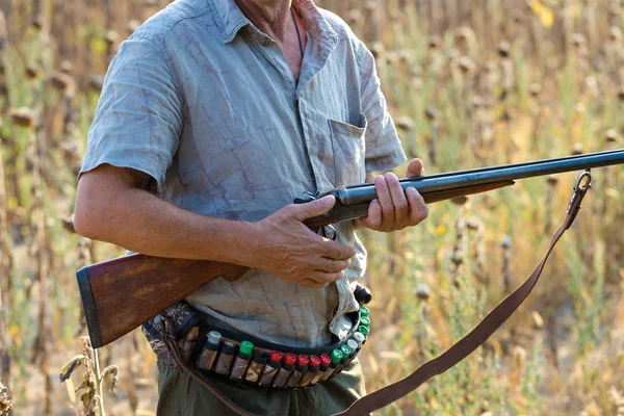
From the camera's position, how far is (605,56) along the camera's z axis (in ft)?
40.1

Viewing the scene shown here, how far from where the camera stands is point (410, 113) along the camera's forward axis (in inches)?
419

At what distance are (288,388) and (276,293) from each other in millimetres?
271

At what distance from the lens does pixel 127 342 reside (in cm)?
810

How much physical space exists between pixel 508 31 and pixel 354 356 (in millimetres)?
10053

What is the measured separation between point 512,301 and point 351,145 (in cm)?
55

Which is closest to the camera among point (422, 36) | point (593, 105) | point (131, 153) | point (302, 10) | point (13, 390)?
point (131, 153)

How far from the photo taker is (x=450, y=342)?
23.2ft

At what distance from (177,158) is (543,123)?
753 cm

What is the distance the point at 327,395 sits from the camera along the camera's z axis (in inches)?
176

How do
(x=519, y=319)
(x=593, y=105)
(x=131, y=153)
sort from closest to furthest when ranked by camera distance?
(x=131, y=153)
(x=519, y=319)
(x=593, y=105)

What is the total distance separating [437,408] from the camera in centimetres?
585

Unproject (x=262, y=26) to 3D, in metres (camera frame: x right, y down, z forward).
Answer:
(-0.11, -0.42, 4.23)

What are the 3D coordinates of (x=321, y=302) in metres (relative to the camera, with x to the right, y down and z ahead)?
(0.02, 0.22, 4.26)

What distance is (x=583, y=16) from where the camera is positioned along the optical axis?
14062 millimetres

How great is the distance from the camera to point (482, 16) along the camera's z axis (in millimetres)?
14734

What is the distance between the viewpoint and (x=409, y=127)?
8617 mm

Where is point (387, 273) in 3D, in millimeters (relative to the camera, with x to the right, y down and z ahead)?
(363, 313, 8898)

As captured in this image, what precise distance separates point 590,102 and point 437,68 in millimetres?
1145

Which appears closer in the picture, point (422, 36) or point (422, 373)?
point (422, 373)

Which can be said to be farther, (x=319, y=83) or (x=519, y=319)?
(x=519, y=319)

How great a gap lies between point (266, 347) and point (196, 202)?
14.1 inches

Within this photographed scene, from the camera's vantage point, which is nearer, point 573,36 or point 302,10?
point 302,10
